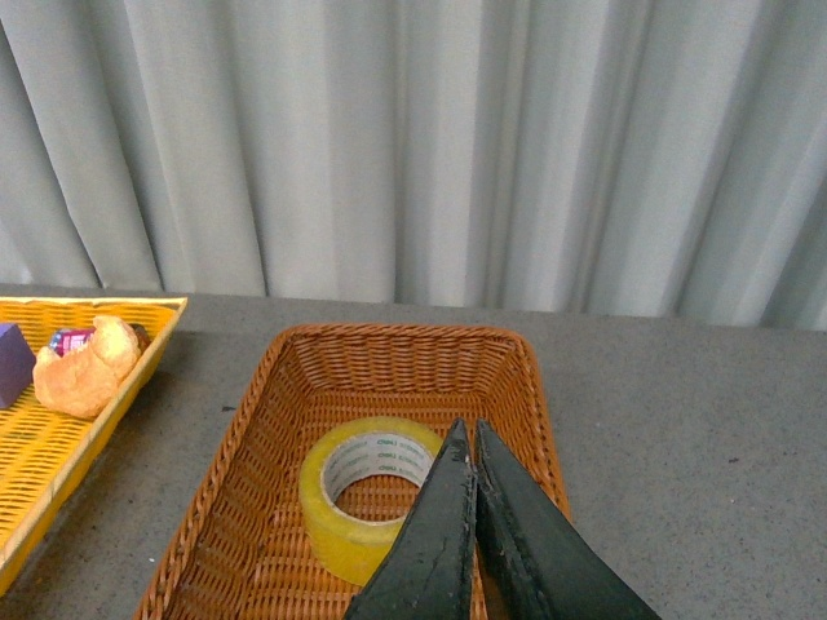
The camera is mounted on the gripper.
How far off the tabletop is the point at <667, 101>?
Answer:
~25.9 centimetres
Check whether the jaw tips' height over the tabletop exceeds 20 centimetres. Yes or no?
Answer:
yes
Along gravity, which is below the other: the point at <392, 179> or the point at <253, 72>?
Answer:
the point at <392, 179>
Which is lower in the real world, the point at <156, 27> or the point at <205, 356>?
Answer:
the point at <205, 356>
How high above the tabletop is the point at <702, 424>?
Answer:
~0.0 centimetres
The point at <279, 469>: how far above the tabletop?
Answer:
~1.9 centimetres
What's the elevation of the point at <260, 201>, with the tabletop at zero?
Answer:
~13.0 centimetres
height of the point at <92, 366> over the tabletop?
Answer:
~6.2 centimetres
